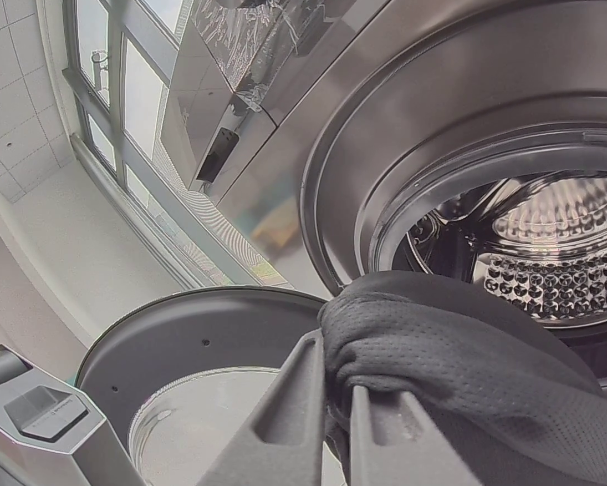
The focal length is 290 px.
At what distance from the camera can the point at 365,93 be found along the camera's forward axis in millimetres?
146

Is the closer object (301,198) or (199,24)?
(199,24)

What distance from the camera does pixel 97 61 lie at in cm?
153.0

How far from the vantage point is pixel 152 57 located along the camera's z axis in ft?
3.524

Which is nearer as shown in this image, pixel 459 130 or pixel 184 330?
pixel 459 130

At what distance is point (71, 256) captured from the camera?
2916mm

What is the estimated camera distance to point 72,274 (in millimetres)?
2870

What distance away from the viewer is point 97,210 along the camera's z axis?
321.9cm

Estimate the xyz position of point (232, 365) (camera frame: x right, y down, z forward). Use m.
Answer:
(-0.076, 0.133, 0.306)

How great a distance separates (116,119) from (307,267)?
2.657 m

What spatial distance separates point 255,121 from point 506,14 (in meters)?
0.180

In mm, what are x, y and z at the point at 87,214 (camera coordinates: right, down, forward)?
(-2681, -238, 3145)

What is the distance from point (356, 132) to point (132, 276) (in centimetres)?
374.4

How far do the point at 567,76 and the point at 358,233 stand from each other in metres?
0.194

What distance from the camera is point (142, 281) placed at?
3.293m

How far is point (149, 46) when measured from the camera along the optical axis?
1066 mm

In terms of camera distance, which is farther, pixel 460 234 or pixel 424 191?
pixel 460 234

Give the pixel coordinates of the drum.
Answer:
[574, 245]

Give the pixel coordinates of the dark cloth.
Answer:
[484,388]
